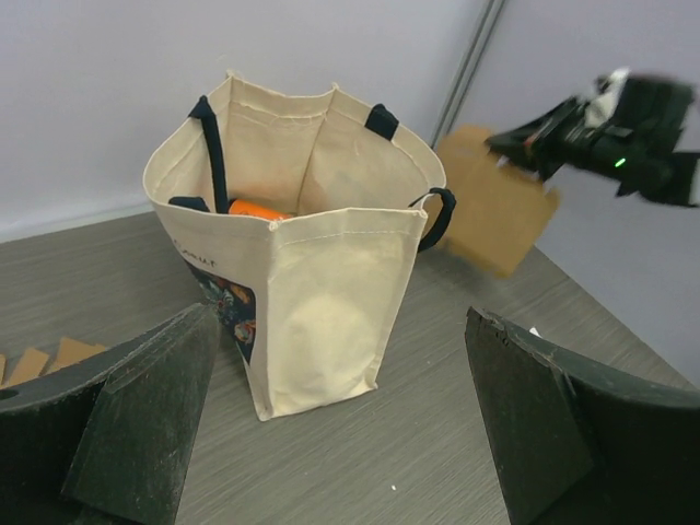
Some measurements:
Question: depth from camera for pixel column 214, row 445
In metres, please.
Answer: 0.447 m

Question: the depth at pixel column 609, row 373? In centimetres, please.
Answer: 8.7 cm

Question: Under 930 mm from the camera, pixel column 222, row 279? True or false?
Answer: true

